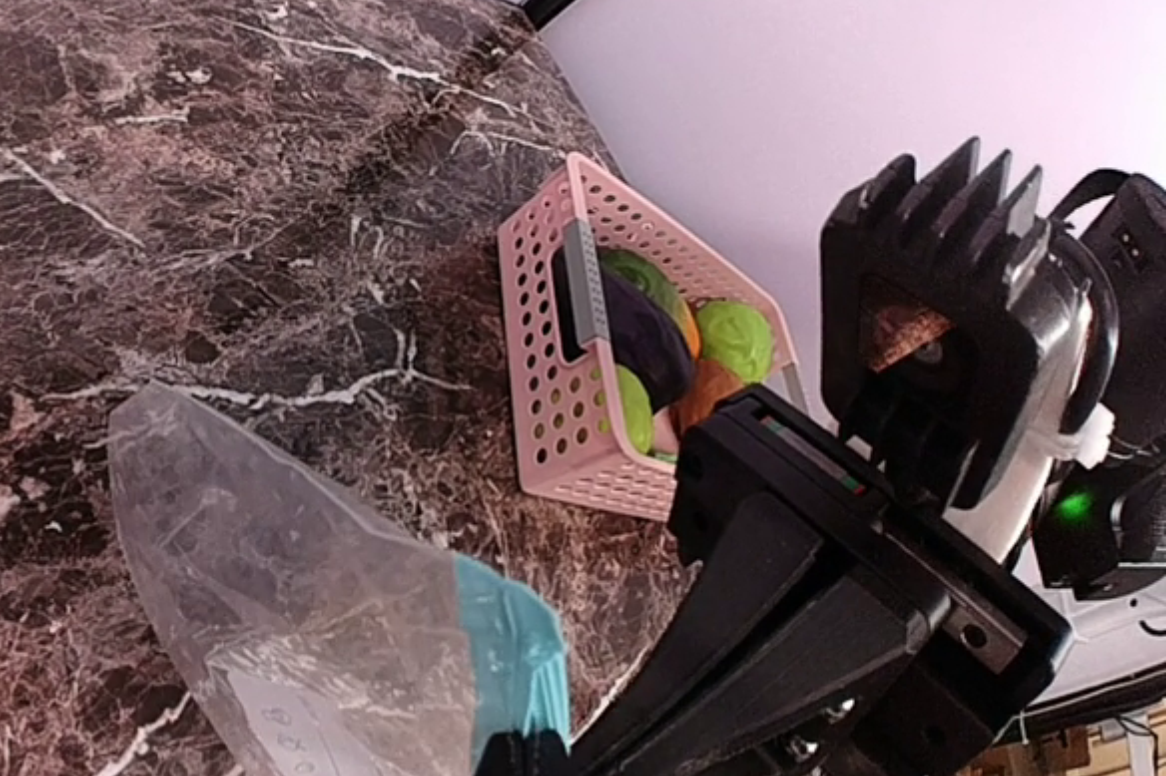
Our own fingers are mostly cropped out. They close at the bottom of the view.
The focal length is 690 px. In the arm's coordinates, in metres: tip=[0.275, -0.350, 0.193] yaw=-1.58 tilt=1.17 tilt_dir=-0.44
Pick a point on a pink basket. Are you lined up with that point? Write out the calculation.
Pink basket: at (578, 457)
Spot straight below the gripper: (172, 749)
Error right in the picture ~ 0.163 m
Error up in the picture ~ 0.158 m
Picture right, in the arm's axes = (cos(yaw), sin(yaw)) = (cos(-1.58), sin(-1.58)) = (-0.009, -1.000)
Picture up, in the arm's axes = (-sin(yaw), cos(yaw)) = (1.000, -0.009)
Move = error right * picture right + error up * picture up = 0.163 * (-0.009, -1.000) + 0.158 * (1.000, -0.009) = (0.157, -0.164) m
New position = tip + move = (0.275, -0.350) + (0.157, -0.164) = (0.432, -0.514) m
Length of the move = sqrt(0.157**2 + (-0.164)**2) = 0.227 m
Lined up (within 0.02 m)? 0.227 >= 0.02, so no
